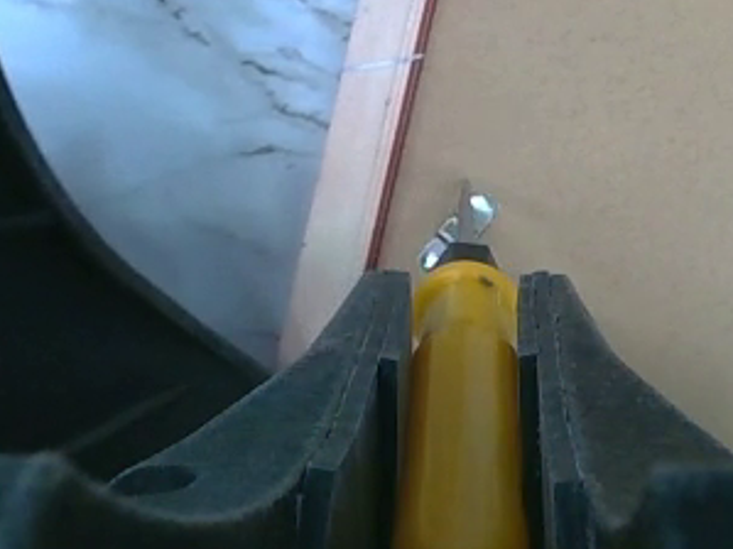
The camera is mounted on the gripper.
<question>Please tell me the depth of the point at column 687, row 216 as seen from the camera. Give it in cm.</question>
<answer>Depth: 21.7 cm.</answer>
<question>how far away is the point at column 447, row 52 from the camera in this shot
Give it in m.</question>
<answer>0.225 m, roughly.</answer>
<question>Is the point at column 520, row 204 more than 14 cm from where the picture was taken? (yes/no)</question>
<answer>Yes.</answer>
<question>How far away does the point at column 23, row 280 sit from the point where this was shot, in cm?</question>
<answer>Roughly 17.0 cm.</answer>
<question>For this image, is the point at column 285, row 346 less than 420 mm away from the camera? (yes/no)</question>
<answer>Yes.</answer>
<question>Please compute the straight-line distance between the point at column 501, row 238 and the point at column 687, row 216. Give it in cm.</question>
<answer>About 4.4 cm.</answer>
